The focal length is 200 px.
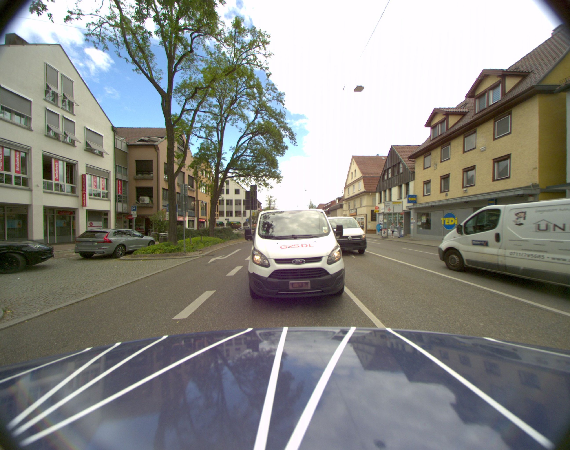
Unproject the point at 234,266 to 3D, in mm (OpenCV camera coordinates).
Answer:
(-2176, 1674, 8492)

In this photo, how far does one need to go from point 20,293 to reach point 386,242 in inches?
815

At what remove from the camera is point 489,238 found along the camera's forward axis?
5.07 metres

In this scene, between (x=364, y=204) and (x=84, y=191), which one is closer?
(x=84, y=191)

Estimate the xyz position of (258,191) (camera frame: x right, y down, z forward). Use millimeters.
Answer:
(-3005, -3849, 21532)

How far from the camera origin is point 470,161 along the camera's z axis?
49.2ft

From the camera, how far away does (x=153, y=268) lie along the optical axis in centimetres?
851

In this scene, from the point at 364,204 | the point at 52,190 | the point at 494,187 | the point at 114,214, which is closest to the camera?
the point at 494,187

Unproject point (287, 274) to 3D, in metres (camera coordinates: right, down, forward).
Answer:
(0.02, 0.81, 3.41)

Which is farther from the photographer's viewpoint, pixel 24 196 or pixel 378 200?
pixel 378 200

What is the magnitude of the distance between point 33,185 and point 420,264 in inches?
956

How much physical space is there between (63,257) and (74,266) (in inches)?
148

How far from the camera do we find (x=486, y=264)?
16.9 feet

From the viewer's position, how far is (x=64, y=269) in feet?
29.0

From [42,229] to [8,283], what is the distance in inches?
458

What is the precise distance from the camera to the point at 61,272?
27.7ft

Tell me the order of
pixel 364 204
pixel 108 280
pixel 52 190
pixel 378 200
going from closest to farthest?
pixel 108 280
pixel 52 190
pixel 378 200
pixel 364 204

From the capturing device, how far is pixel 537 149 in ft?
36.1

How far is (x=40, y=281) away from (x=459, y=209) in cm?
2414

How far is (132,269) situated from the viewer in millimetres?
8479

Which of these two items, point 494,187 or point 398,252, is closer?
point 398,252

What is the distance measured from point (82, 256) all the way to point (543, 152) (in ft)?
84.4

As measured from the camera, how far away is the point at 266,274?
11.1ft
